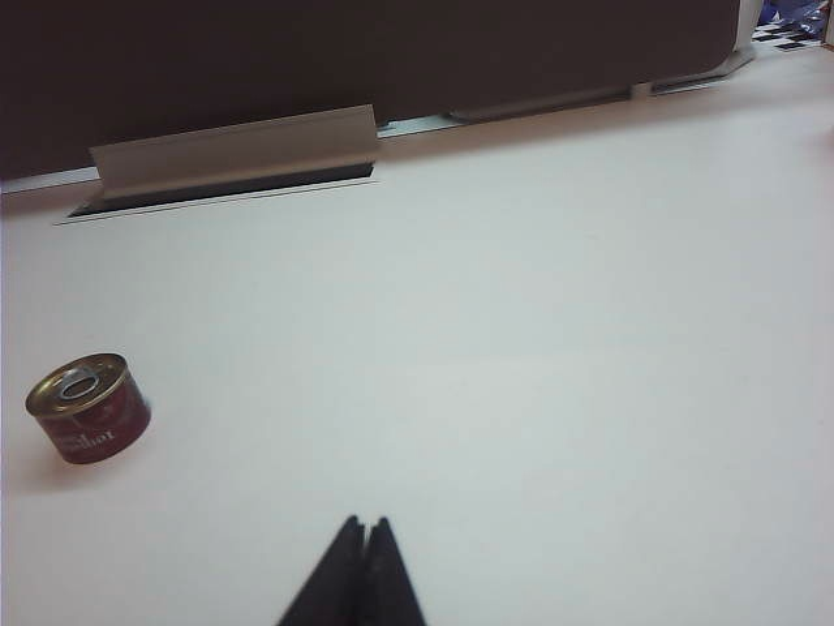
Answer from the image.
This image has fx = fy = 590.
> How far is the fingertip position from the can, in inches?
About 11.1 inches straight-line.
